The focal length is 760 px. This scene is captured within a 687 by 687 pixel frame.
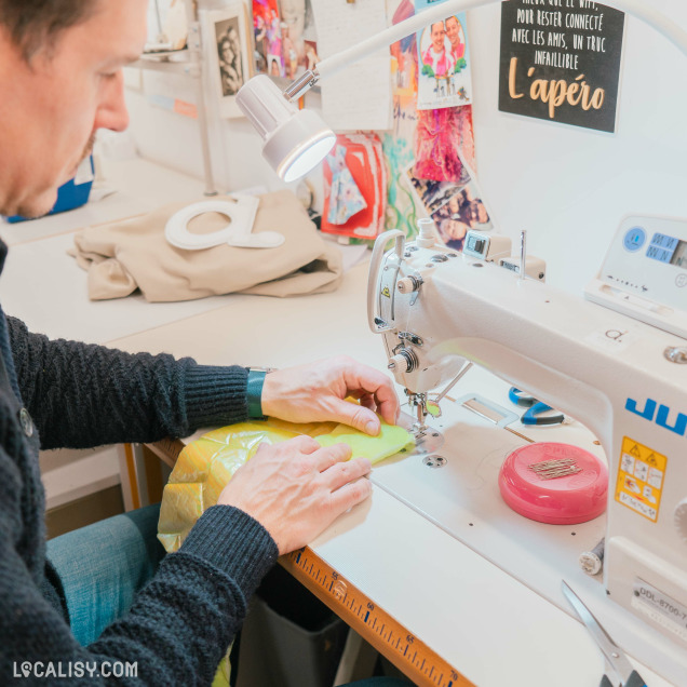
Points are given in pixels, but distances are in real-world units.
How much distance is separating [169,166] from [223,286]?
124 cm

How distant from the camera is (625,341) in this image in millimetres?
755

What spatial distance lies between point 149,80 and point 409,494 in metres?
2.10

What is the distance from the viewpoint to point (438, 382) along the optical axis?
41.0 inches

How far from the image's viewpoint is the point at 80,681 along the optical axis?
2.09 feet

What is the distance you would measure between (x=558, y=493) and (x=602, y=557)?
0.10 m

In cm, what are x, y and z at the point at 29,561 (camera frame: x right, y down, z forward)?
(-28, 20, 69)

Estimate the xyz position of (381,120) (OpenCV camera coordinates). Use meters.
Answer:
(0.08, -0.49, 1.66)

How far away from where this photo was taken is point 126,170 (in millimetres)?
2652

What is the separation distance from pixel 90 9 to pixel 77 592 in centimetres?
79

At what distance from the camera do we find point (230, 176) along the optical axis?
91.4 inches

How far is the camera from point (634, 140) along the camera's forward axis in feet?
3.88

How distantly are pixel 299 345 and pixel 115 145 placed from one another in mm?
1716

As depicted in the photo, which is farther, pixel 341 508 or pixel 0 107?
pixel 341 508

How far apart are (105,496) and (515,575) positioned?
41.0 inches

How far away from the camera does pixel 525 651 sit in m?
0.74

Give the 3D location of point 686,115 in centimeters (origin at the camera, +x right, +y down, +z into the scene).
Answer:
(50, -33, 110)

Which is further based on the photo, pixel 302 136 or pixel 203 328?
pixel 203 328

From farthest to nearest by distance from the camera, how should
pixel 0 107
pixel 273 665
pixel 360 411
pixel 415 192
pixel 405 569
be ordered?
pixel 415 192, pixel 273 665, pixel 360 411, pixel 405 569, pixel 0 107

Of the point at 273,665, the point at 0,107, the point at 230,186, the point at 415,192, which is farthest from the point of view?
the point at 230,186

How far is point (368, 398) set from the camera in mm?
1137

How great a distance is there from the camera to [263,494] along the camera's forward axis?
0.91m
